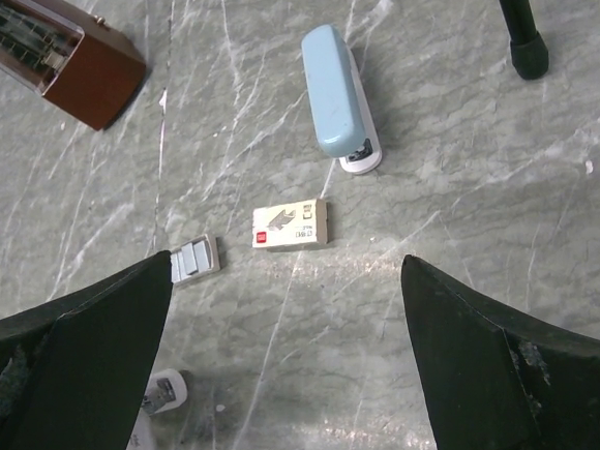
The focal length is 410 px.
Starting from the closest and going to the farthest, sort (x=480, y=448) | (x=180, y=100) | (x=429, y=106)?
(x=480, y=448)
(x=429, y=106)
(x=180, y=100)

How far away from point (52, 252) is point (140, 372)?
16.08 inches

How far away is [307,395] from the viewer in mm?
278

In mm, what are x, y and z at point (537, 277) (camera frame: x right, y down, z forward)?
(131, 29, 225)

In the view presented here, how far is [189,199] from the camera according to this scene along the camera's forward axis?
36.6cm

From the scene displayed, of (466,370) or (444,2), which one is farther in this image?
(444,2)

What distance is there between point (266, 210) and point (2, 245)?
1.361ft

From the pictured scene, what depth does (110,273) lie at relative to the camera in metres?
0.401

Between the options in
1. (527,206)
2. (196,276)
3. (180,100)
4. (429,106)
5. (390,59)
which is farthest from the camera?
(180,100)

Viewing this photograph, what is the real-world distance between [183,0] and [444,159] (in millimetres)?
339

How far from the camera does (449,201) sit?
0.840ft

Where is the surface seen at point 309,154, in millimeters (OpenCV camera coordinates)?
(8, -54, 314)

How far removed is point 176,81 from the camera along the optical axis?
16.08 inches

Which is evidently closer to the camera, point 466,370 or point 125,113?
point 466,370

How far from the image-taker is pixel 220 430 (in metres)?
0.306

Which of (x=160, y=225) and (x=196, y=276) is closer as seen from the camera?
(x=196, y=276)

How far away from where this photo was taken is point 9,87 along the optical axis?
23.38 inches

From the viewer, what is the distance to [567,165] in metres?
0.228

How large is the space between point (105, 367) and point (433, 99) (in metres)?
0.252

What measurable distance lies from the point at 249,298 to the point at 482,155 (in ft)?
0.632

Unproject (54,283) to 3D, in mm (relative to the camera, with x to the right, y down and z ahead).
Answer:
(-270, 65, 444)

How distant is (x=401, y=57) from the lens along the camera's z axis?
290mm

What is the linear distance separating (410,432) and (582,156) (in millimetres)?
187
